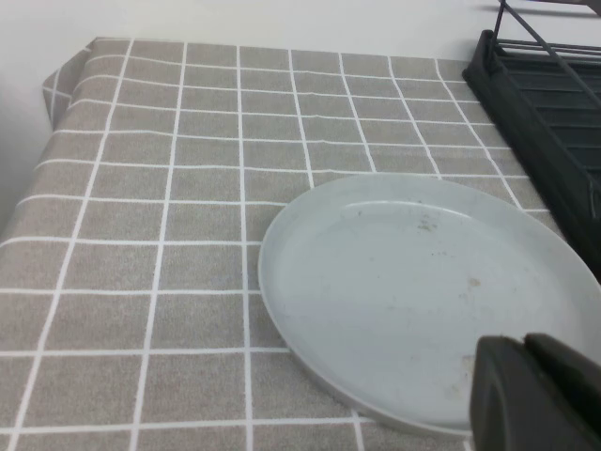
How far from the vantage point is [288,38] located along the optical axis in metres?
0.569

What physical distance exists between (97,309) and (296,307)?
104mm

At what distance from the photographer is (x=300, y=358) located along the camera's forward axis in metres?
0.274

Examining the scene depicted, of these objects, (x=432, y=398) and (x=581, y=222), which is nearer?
(x=432, y=398)

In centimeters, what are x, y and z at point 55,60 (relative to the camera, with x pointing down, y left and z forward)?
(-16.4, 22.9, 54.3)

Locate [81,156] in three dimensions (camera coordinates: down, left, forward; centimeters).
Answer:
(-5.3, 15.0, 39.7)

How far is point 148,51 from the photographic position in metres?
0.540

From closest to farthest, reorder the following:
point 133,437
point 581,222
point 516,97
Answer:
point 133,437
point 581,222
point 516,97

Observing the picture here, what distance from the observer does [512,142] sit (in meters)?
0.465

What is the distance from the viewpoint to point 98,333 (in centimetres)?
28.3

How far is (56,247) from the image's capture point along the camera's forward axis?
326 millimetres

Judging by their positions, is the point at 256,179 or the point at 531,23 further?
the point at 531,23

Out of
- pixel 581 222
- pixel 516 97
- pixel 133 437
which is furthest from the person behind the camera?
pixel 516 97

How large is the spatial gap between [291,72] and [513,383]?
48.3cm

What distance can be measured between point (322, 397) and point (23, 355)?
0.466 ft

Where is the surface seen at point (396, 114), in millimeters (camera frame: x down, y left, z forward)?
(-104, -87, 494)

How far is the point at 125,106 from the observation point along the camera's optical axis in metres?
0.457

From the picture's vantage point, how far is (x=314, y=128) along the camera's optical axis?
46.1 centimetres

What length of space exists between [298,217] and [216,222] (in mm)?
52

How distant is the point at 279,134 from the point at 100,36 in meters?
0.227

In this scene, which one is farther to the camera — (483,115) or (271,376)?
(483,115)

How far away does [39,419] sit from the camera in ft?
0.803

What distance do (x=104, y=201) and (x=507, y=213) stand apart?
0.268m
